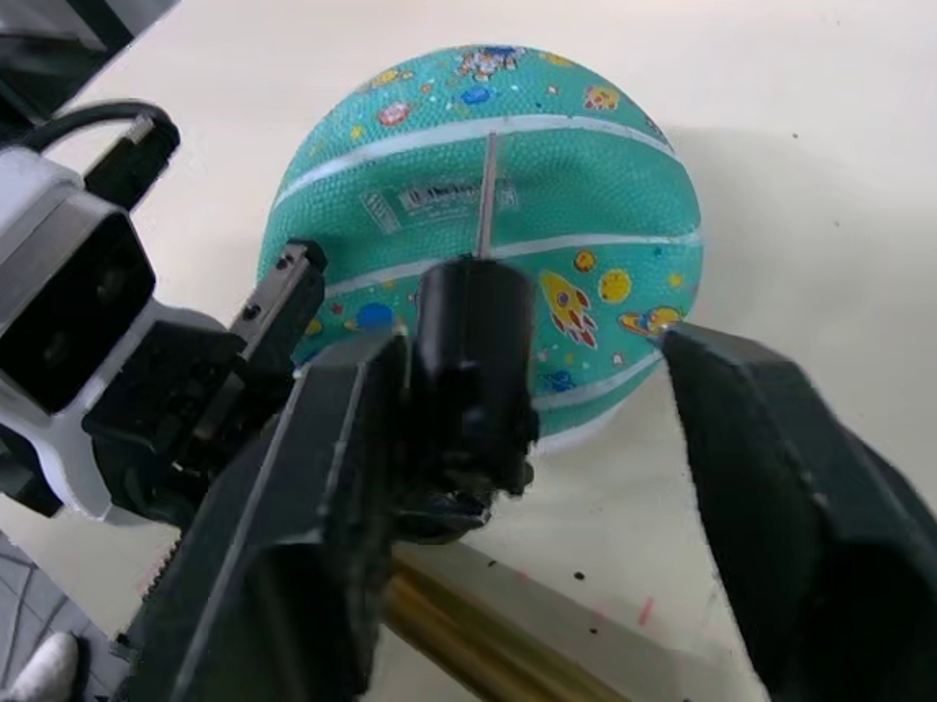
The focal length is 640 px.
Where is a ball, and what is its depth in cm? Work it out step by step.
Location: (595, 218)
Opposite edges: (291, 161), (692, 299)
Apparent size = √((692 − 291)² + (299 − 161)²) = 424 px
Real size ≈ 15.9 cm
Depth = focal length × real size / apparent size = 640 × 15.9 / 424 = 24.0 cm
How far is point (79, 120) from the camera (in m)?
0.180
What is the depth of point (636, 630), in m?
0.241
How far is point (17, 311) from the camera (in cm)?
12.6
